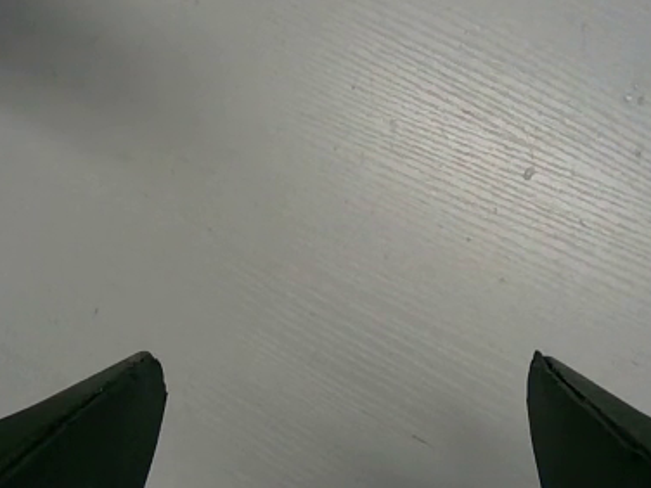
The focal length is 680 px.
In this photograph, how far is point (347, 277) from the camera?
315 mm

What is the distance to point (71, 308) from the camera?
13.77 inches

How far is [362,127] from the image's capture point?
1.044ft

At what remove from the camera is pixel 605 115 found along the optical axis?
29.1 cm

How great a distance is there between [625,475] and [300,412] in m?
0.238

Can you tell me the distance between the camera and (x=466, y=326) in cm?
29.9

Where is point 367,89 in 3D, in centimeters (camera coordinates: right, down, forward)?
(2.0, -7.1, 31.9)

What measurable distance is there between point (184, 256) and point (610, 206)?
0.653 ft

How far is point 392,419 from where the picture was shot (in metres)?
0.304

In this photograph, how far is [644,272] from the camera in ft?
0.923

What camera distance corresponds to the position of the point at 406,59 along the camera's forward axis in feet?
1.035

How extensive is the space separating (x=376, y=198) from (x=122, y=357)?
0.489 ft

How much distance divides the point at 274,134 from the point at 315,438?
0.145m

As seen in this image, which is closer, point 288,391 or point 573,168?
point 573,168

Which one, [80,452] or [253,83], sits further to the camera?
[253,83]

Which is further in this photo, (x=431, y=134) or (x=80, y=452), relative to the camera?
(x=431, y=134)

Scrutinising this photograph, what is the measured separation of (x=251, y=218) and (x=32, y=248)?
120 millimetres

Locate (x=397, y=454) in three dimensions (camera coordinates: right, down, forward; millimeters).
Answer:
(33, 96, 303)

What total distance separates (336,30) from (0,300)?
0.219m

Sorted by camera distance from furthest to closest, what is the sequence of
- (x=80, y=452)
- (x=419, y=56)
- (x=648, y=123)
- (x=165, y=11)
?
1. (x=165, y=11)
2. (x=419, y=56)
3. (x=648, y=123)
4. (x=80, y=452)

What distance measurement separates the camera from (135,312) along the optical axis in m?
0.341

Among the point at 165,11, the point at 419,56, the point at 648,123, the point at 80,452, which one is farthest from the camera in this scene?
the point at 165,11

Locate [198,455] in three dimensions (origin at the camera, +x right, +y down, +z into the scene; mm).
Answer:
(-61, 103, 327)
